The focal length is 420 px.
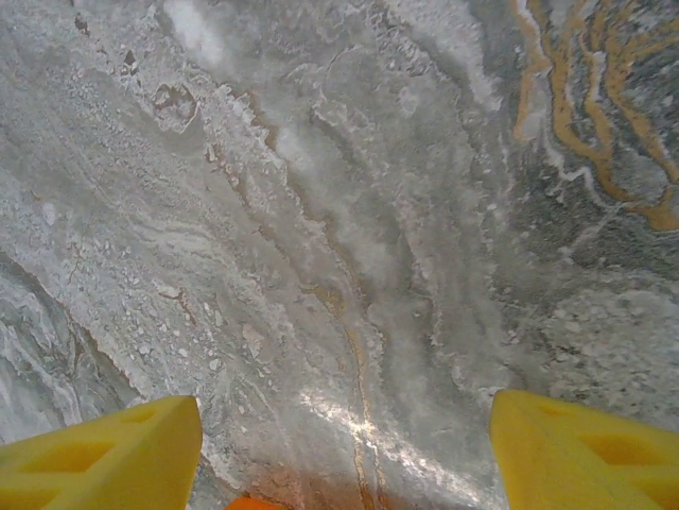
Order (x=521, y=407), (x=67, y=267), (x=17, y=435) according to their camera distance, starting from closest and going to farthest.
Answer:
(x=521, y=407) → (x=67, y=267) → (x=17, y=435)

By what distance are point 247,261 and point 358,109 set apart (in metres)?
0.058

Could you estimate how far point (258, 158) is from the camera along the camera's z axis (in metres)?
0.128

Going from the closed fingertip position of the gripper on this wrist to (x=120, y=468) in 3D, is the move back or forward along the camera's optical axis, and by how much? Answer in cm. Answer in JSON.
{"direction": "back", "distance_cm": 3.1}

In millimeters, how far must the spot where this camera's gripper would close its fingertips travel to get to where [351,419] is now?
30

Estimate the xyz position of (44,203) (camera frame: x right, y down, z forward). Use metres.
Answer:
(-0.137, -0.024, 0.190)

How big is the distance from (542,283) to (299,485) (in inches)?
3.84

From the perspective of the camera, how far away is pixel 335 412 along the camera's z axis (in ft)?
0.403

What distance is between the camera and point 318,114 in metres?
0.116

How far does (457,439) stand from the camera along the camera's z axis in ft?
0.346

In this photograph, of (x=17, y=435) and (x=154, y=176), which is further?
(x=17, y=435)

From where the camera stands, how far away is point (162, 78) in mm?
144

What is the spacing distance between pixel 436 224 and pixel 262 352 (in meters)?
0.070

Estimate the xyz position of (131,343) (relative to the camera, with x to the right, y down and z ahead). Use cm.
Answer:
(-8.5, 3.6, 16.8)

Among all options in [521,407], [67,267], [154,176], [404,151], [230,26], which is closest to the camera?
[521,407]

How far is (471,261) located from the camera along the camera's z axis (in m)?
0.100

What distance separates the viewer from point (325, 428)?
125mm

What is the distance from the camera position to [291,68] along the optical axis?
0.119 m

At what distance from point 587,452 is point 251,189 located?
107 millimetres

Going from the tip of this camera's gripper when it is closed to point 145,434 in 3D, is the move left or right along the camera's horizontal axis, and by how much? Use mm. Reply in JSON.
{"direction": "left", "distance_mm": 35}

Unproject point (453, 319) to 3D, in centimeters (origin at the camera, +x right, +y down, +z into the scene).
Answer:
(2.8, 1.6, 10.3)

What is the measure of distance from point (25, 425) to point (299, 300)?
0.197 metres

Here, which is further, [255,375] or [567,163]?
[255,375]

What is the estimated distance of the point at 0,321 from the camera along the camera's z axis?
22.2 cm

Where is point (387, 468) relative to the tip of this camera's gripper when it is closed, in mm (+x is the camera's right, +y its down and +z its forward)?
(12, 24, 23)

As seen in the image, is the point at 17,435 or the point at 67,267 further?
the point at 17,435

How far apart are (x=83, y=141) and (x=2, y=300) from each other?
0.113m
